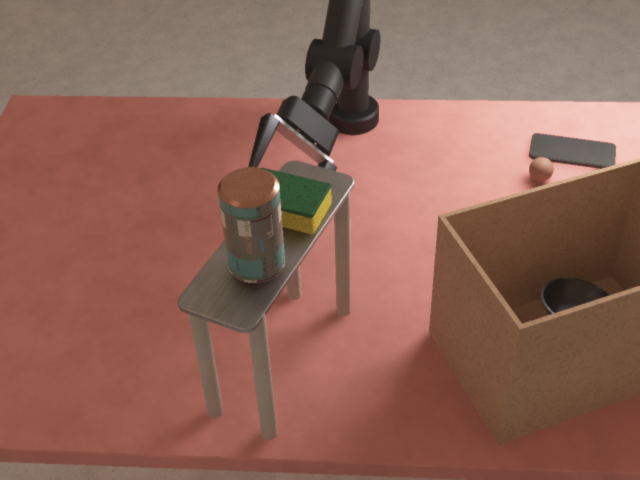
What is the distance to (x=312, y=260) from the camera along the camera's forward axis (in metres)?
1.389

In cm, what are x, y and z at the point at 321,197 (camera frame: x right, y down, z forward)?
(0.2, -5.1, 109.1)

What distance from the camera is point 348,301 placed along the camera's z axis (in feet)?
4.222

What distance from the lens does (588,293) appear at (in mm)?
1221

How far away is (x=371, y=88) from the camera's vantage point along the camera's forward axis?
306.0 centimetres

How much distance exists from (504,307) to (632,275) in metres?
0.365

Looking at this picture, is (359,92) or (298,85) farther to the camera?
(298,85)

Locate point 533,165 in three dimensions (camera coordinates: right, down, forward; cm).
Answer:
(34.7, -12.1, 148.7)

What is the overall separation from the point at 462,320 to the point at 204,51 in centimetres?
232.4

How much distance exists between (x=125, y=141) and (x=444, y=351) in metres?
0.716

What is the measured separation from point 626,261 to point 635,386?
0.664 ft

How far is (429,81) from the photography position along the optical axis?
10.105 feet

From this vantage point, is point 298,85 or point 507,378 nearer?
point 507,378

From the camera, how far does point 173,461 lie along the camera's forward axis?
3.782ft

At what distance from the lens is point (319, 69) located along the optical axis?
1.418m

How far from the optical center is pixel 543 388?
1092mm

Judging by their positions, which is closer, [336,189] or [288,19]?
[336,189]
